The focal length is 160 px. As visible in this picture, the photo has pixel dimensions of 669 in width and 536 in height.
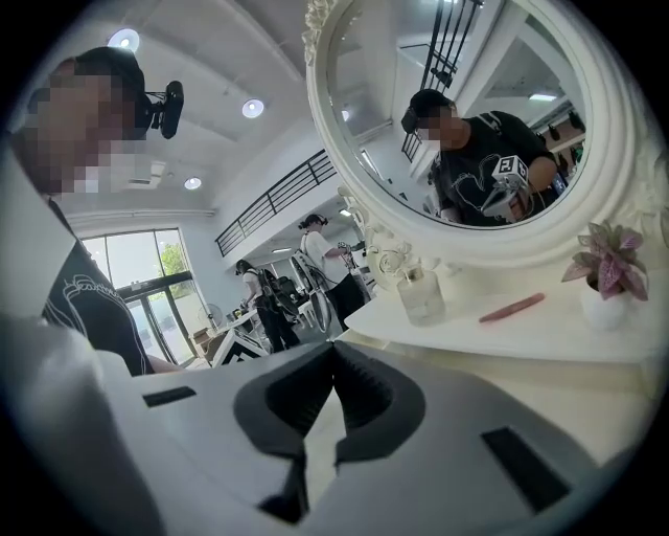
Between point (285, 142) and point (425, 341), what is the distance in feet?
17.08

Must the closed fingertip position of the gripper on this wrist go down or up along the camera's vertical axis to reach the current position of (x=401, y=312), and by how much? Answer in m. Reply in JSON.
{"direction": "down", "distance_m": 0.049}

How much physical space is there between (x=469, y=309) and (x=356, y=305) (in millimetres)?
1482

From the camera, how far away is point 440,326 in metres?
0.21

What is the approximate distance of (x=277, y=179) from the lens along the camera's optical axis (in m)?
4.01

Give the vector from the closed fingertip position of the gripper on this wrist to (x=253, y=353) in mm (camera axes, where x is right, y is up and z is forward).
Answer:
(-111, -77, 90)

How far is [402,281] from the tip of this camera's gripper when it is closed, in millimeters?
190

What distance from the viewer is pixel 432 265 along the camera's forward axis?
271 millimetres

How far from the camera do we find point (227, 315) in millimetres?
4464

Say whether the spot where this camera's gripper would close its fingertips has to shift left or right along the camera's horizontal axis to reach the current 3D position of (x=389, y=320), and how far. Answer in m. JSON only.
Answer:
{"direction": "right", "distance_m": 0.119}

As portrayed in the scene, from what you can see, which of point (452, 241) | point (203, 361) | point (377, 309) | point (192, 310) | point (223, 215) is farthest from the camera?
point (223, 215)

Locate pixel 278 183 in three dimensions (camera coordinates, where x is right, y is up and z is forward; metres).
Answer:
(-1.577, 2.255, 4.036)

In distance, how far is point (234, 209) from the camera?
15.308 feet

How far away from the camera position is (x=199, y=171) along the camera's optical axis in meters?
3.67

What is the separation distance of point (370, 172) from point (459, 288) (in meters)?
0.30

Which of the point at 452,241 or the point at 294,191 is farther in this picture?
the point at 294,191

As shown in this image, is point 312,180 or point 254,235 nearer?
point 312,180

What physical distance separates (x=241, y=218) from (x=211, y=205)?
71.26 inches

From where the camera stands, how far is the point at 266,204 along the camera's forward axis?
4295 mm

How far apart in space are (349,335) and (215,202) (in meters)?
6.75

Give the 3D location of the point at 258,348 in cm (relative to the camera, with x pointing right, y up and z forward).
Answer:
(-11.3, -12.6, 20.6)

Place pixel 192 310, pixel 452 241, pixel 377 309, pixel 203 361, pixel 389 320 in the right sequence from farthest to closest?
pixel 192 310 > pixel 203 361 > pixel 377 309 > pixel 389 320 > pixel 452 241

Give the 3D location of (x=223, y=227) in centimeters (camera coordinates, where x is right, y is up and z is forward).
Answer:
(-405.4, 131.3, 498.1)

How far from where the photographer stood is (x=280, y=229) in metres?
4.28

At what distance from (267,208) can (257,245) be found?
3.804ft

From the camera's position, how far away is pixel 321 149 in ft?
11.71

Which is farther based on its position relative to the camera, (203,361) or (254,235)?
(254,235)
